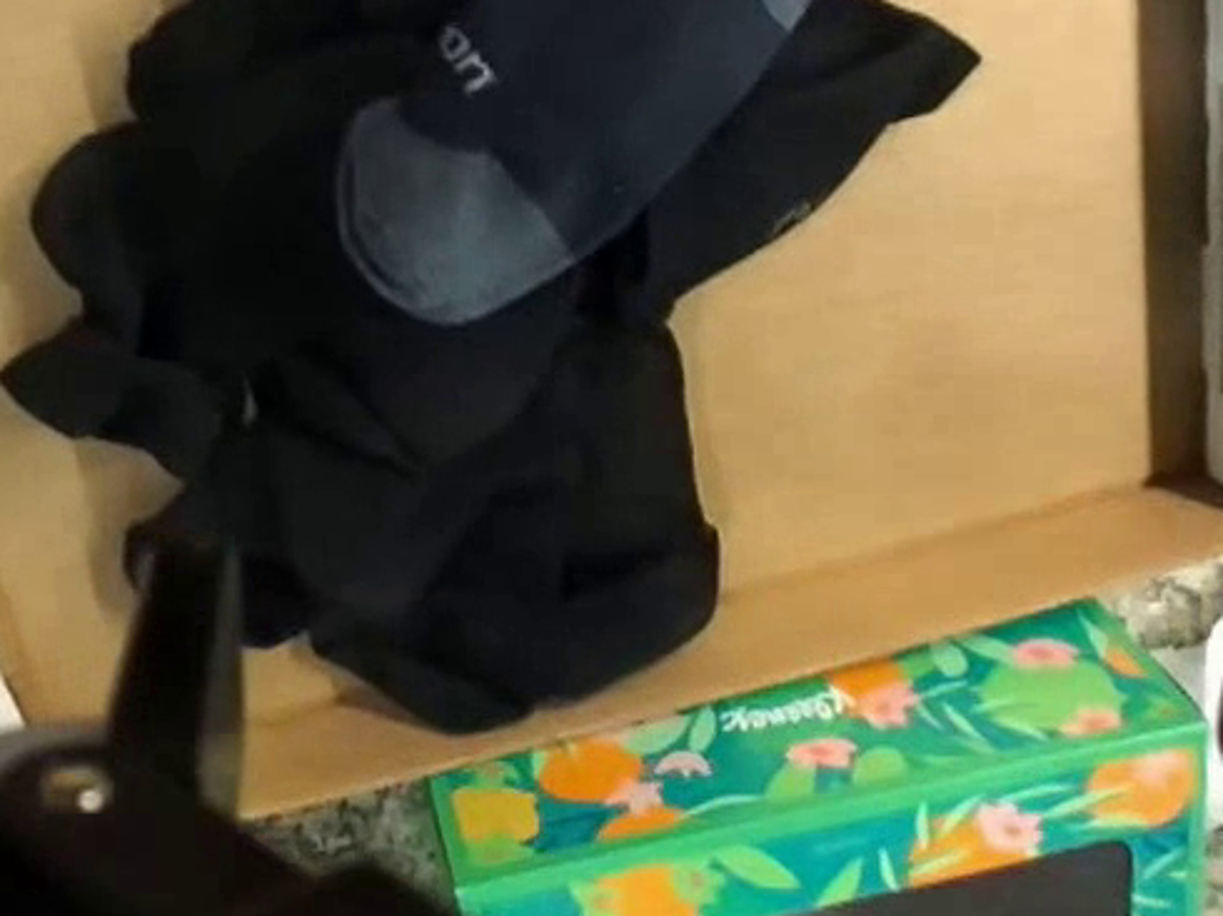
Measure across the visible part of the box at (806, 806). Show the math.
Physical span ≈ 22.7 cm
Edge pixels: (438, 818), (1202, 794)
Span in the image = √((1202 − 438)² + (818 − 794)²) = 764 px
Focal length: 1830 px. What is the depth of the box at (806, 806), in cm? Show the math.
Distance = focal length × physical span / span in the image = 1830 × 22.7 / 764 = 54.4 cm
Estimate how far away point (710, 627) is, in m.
0.58
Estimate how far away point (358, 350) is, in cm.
50.5
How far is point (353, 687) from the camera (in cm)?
58.3
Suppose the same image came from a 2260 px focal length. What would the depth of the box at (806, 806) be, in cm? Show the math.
Distance = focal length × physical span / span in the image = 2260 × 22.7 / 764 = 67.1 cm
